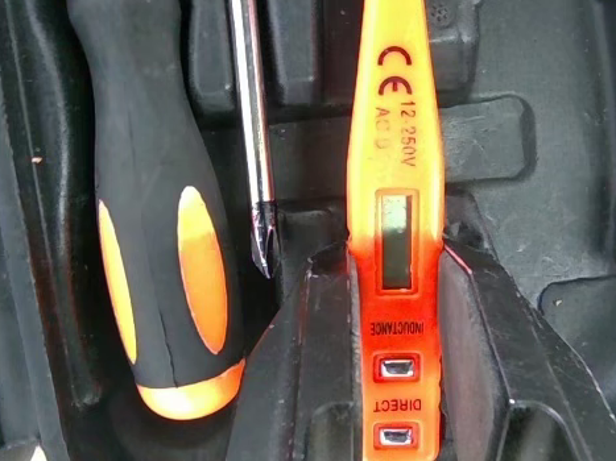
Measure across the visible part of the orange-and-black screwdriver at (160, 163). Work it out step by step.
Actual size ~ 2.0 cm
Edge pixels: (95, 174), (209, 156)
Size in pixels = sqrt((209 - 95)**2 + (174 - 156)**2) = 115 px
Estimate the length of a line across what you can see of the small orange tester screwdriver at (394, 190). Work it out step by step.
Actual size ~ 1.7 cm
Edge pixels: (346, 190), (445, 190)
Size in pixels = 445 - 346 = 99 px
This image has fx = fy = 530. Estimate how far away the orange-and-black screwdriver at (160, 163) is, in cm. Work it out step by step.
Depth = focal length * actual size / size in pixels = 530 * 2.0 / 115 = 9.2 cm
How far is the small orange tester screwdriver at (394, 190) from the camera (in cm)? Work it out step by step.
Depth = focal length * actual size / size in pixels = 530 * 1.7 / 99 = 9.1 cm
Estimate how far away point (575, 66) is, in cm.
11.6
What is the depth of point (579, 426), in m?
0.058
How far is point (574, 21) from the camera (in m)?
0.115
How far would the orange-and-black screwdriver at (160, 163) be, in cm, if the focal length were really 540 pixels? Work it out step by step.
Depth = focal length * actual size / size in pixels = 540 * 2.0 / 115 = 9.4 cm
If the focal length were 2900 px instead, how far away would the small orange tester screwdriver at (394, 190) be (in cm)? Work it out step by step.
Depth = focal length * actual size / size in pixels = 2900 * 1.7 / 99 = 49.8 cm
